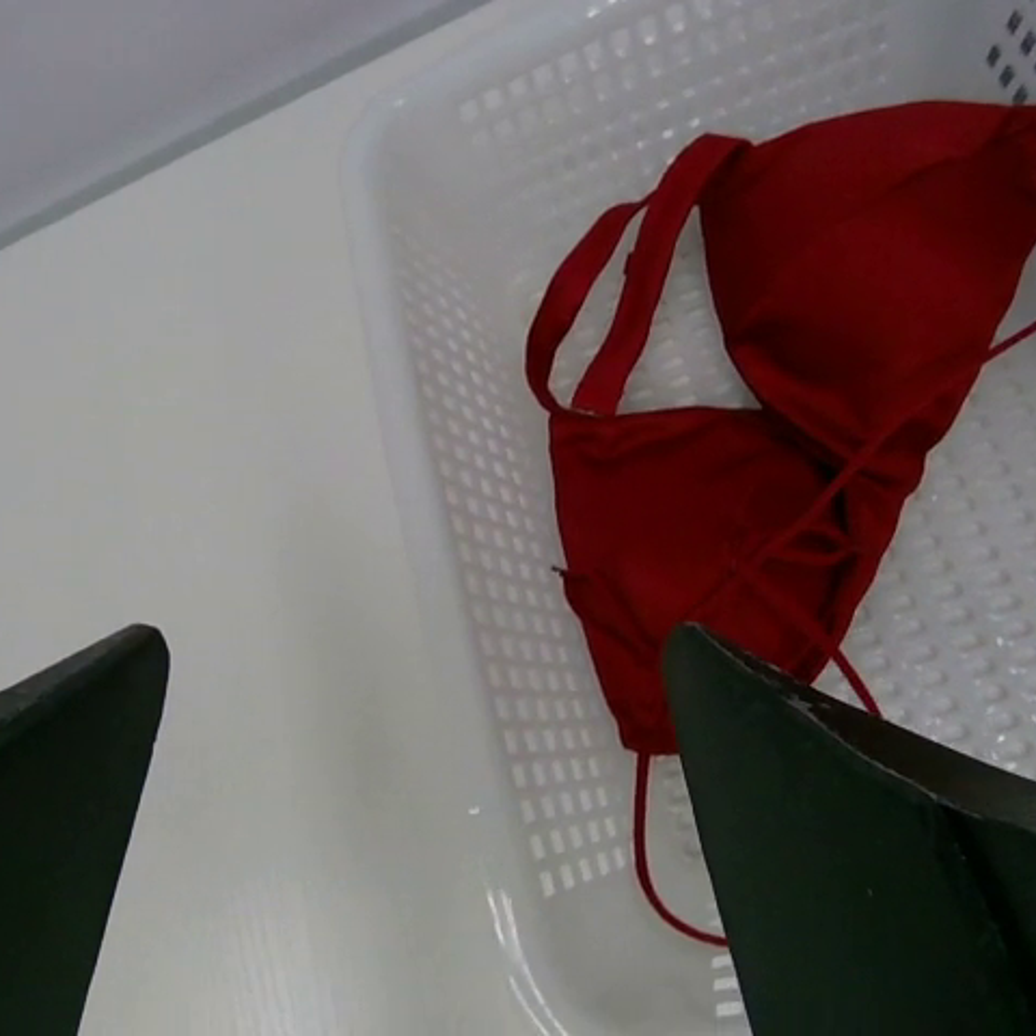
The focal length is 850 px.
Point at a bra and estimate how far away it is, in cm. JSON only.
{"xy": [873, 236], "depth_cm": 29.9}
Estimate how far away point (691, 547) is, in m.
0.309
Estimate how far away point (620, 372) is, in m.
0.356
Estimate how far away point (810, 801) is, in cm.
9.4
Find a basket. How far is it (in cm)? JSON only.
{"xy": [987, 635], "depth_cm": 29.8}
